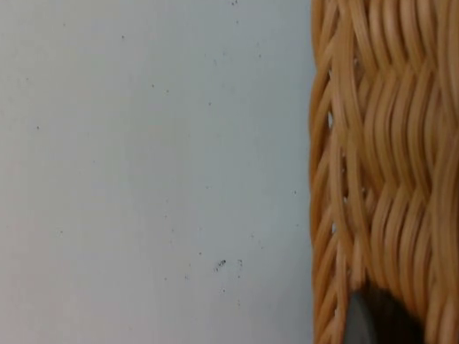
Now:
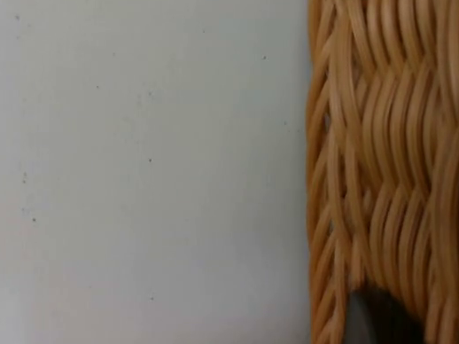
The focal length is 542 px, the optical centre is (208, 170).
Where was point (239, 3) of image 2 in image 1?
out of view
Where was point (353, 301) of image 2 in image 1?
on the gripper
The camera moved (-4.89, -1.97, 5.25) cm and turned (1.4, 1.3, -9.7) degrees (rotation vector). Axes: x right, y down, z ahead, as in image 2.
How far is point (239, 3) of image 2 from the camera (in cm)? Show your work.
Same point in image 1: out of view, so can't triangulate
Depth: about 16.6 cm
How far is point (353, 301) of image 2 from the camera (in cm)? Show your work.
Same point in image 1: it moves with the camera, so can't triangulate
Depth: about 11.1 cm
